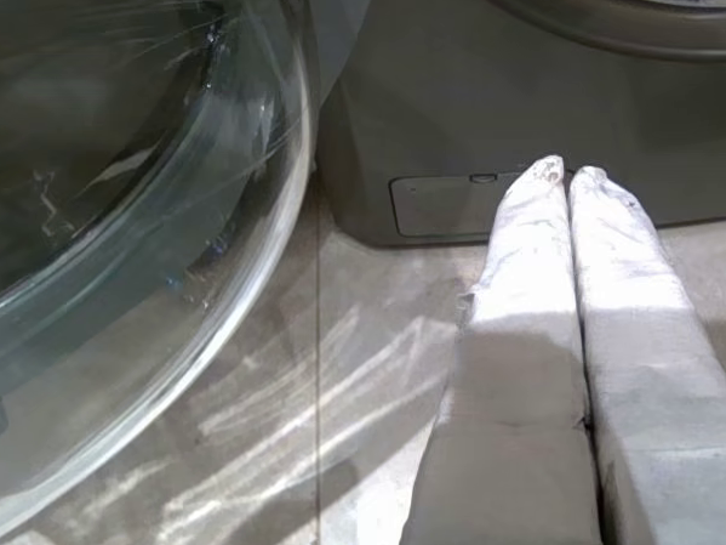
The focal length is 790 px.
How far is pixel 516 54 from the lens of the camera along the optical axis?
0.537m

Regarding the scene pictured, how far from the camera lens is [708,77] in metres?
0.561

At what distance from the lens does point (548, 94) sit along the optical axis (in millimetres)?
578

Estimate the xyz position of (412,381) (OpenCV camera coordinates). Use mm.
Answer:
(50, 104, 759)

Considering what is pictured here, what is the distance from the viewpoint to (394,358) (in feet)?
2.532

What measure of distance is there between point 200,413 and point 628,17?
0.517m

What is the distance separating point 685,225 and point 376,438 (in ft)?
1.258

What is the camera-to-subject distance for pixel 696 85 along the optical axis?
0.570 m

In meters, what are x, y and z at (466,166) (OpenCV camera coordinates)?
(0.089, -0.090, 0.669)

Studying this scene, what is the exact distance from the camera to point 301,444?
749 mm

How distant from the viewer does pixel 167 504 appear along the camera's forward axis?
73.9 centimetres

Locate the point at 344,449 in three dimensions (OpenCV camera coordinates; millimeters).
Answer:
(-14, 162, 742)

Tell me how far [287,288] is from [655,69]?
1.381 ft

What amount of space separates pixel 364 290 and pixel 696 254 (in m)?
0.343

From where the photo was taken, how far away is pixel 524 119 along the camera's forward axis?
1.989ft

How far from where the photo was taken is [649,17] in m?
0.526

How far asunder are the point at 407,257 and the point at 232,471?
0.858 ft

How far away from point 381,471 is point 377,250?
0.222 meters
